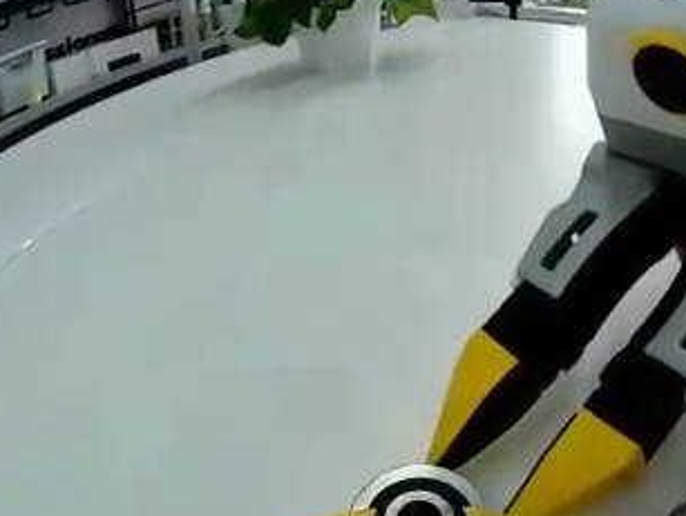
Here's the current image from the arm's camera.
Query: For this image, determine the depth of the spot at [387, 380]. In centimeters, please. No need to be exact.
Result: I'd say 19 centimeters.
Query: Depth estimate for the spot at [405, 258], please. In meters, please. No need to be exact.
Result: 0.26 meters from the camera.
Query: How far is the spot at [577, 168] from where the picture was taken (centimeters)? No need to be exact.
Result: Around 35 centimeters.
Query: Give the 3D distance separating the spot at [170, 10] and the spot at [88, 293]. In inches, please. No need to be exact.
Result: Roughly 114 inches in a straight line.
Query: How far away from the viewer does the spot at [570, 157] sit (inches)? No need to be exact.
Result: 14 inches, roughly.
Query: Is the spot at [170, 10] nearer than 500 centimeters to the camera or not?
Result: Yes
